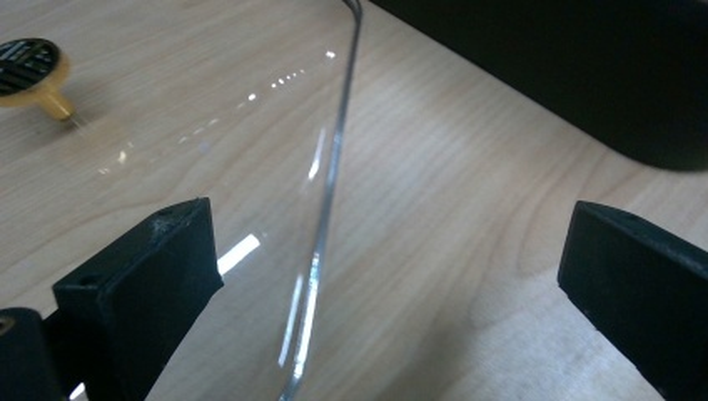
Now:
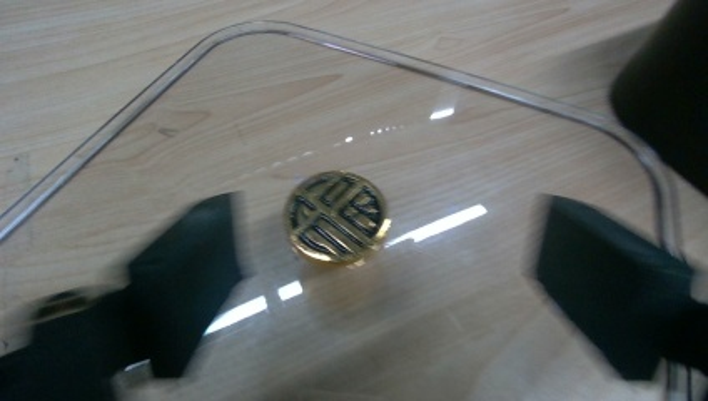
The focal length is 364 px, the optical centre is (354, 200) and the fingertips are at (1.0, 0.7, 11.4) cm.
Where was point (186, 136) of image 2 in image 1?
out of view
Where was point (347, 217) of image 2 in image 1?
[27, 67]
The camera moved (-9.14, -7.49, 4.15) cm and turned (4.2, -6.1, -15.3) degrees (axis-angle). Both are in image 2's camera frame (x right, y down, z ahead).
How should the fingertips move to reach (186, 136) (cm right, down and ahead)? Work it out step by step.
Same point in image 1: out of view, so can't triangulate
Estimated depth ~ 17.3 cm
Right of the camera = (x - centre x) * depth / focal length = (186 - 354) * 17.3 / 364 = -8.0 cm
Down from the camera = (y - centre y) * depth / focal length = (136 - 200) * 17.3 / 364 = -3.0 cm
Offset = (right, down, depth) - fingertips = (-8.0, -3.0, 17.3) - (1.0, 0.7, 11.4) = (-9.0, -3.7, 5.9) cm
Is that point where the fingertips would close? no
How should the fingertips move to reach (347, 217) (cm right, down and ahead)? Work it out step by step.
Same point in image 1: (27, 67)
Lens distortion: small
With the camera's turn undone = (27, 67) rotated by (-4.2, 6.1, 15.3) degrees = (136, 38)
Disparity in x = 136 - 347 = -211 px
Pixels from centre = 136 - 354 = -218 px
Depth = (focal length * move right - pixels from centre * move ahead) / disparity = (364 * (-9.14) - (-218) * 4.15) / (-211) = (-3326.96 - (-904.7)) / (-211) = -2422.26 / (-211) = 11.5 cm
Right of the camera = (x - centre x) * depth / focal length = (347 - 354) * 11.5 / 364 = -0.2 cm
Down from the camera = (y - centre y) * depth / focal length = (217 - 200) * 11.5 / 364 = 0.5 cm
Offset = (right, down, depth) - fingertips = (-0.2, 0.5, 11.5) - (1.0, 0.7, 11.4) = (-1.2, -0.2, 0.1) cm
Is that point where the fingertips would close? yes
